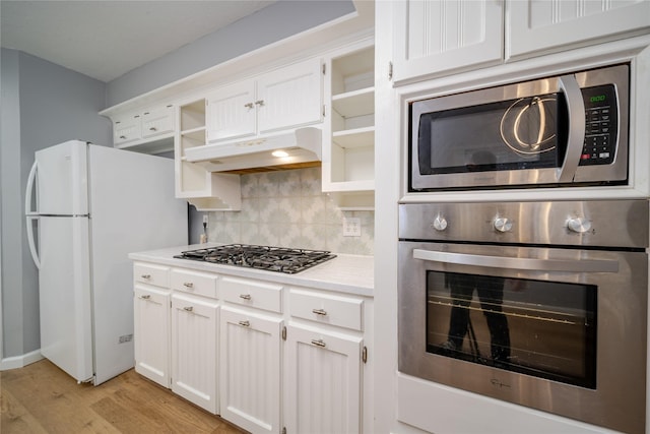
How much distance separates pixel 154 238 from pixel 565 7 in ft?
8.99

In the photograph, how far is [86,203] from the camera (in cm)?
183

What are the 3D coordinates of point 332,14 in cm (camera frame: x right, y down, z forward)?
(5, -135, 171)

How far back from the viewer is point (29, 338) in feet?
7.45

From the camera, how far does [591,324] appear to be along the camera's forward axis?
2.37 ft

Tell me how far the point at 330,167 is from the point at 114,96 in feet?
9.64

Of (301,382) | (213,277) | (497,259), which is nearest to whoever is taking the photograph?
(497,259)

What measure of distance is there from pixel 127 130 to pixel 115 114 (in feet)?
0.93

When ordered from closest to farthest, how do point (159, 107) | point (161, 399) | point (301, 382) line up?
point (301, 382)
point (161, 399)
point (159, 107)

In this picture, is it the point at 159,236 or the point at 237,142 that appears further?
the point at 159,236

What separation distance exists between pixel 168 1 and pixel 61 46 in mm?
1291

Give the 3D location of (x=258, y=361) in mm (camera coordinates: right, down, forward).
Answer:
(-345, 748, 1326)

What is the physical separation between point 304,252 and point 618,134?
1.50 m

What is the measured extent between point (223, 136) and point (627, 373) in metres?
2.19

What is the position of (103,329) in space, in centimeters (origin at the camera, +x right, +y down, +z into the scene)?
(-167, 85, 193)

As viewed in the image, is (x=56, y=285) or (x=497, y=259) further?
(x=56, y=285)

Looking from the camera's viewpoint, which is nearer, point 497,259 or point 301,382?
point 497,259

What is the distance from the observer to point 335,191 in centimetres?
149

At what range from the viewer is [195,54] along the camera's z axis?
2289 mm

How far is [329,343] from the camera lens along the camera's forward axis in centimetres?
113

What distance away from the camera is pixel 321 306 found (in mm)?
1148

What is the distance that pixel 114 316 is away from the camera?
199 cm

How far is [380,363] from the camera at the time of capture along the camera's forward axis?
98cm
